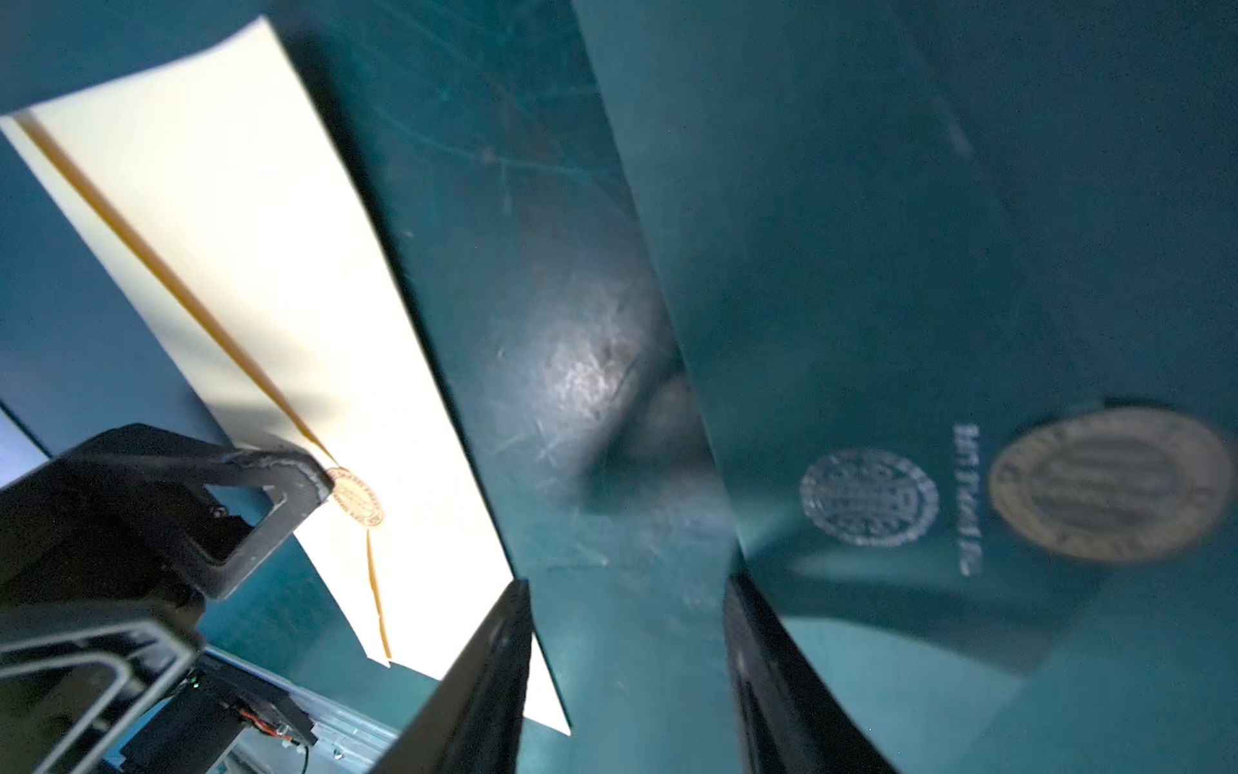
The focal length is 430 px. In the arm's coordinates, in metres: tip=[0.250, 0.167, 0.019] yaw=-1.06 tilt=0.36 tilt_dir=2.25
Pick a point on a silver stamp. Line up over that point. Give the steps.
Silver stamp: at (868, 495)
Going straight down, the gripper lands at: (641, 560)
Error right in the image ≈ 0.040 m
Error up in the image ≈ 0.036 m
Image right, in the arm's axes = (cos(yaw), sin(yaw)) = (cos(-1.06), sin(-1.06)) = (0.489, -0.872)
Image up, in the arm's axes = (-sin(yaw), cos(yaw)) = (0.872, 0.489)
Move = error right × image right + error up × image up = 0.040 × (0.489, -0.872) + 0.036 × (0.872, 0.489) = (0.051, -0.017) m
Target = tip + move = (0.250, 0.167) + (0.051, -0.017) = (0.301, 0.150) m
Distance to move = √(0.051² + (-0.017)²) = 0.054 m
Lined up already (within 0.02 m)? 0.054 ≥ 0.02, so no
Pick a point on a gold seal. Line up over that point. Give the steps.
Gold seal: at (1113, 485)
Going straight down, the gripper lands at: (641, 560)
Error right in the image ≈ 0.067 m
Error up in the image ≈ 0.048 m
Image right, in the arm's axes = (cos(yaw), sin(yaw)) = (cos(-1.06), sin(-1.06)) = (0.489, -0.872)
Image up, in the arm's axes = (-sin(yaw), cos(yaw)) = (0.872, 0.489)
Move = error right × image right + error up × image up = 0.067 × (0.489, -0.872) + 0.048 × (0.872, 0.489) = (0.075, -0.035) m
Target = tip + move = (0.250, 0.167) + (0.075, -0.035) = (0.325, 0.132) m
Distance to move = √(0.075² + (-0.035)²) = 0.083 m
Lined up already (within 0.02 m)? 0.083 ≥ 0.02, so no
